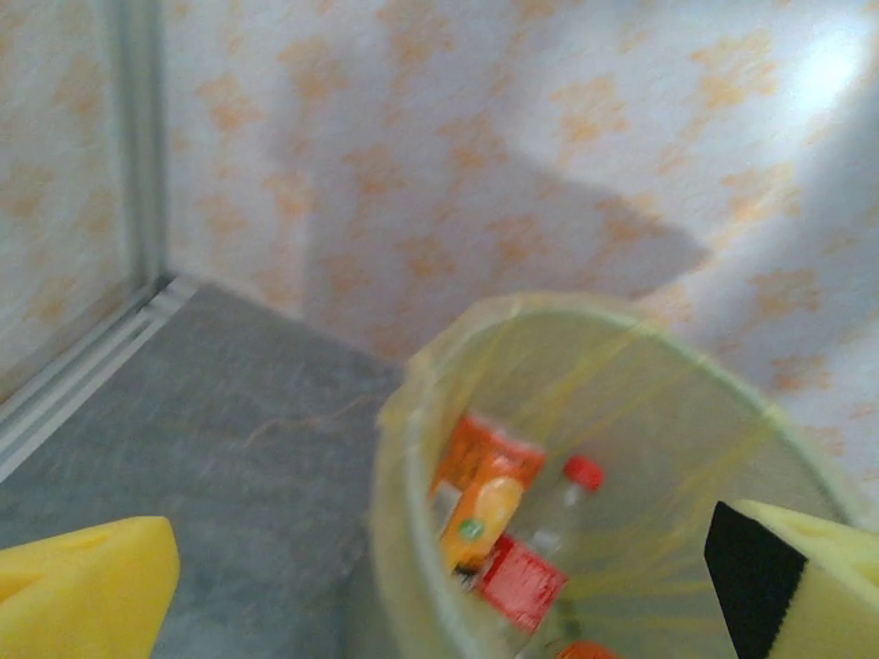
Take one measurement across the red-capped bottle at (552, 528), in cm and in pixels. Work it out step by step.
Actual span ~ 13.4 cm
Edges: (497, 617), (594, 462)
Apparent span = sqrt((594 - 497)**2 + (617 - 462)**2) = 183 px
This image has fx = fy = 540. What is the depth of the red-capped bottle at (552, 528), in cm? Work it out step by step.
Distance = focal length * actual span / apparent span = 540 * 13.4 / 183 = 39.5 cm
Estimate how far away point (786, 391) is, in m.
0.503
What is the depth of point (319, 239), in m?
0.547
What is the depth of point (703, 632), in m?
0.349
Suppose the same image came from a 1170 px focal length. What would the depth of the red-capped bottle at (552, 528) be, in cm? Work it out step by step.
Distance = focal length * actual span / apparent span = 1170 * 13.4 / 183 = 85.7 cm
